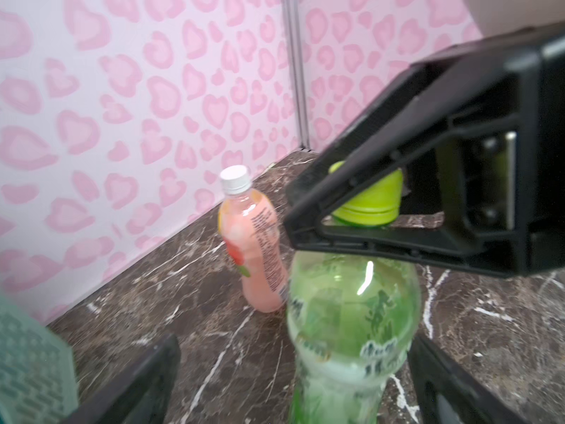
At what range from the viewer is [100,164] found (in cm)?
44.3

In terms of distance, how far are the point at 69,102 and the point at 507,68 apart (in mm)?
536

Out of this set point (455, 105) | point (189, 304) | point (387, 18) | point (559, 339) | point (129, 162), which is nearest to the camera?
point (455, 105)

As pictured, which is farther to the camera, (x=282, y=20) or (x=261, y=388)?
(x=282, y=20)

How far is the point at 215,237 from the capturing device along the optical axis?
51.0cm

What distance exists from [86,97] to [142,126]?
8.9cm

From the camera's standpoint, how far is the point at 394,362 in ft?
0.358

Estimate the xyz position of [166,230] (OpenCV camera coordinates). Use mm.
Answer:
(-267, 40, 561)

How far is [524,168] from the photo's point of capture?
0.209 feet

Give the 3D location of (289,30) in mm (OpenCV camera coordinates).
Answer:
(22, -478, 665)

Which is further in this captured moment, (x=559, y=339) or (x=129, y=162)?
(x=129, y=162)

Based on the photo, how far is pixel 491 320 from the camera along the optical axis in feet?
0.967

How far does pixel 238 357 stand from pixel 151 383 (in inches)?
10.66

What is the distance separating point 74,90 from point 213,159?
0.903 ft

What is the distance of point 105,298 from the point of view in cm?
43.5

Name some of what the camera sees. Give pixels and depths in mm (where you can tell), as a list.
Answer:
- shorter pink bottle [254,252]: 277 mm
- white cap [236,178]: 245 mm
- yellow-green cap [368,205]

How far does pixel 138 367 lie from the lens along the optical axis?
0.075 m

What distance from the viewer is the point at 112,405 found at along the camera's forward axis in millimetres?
63
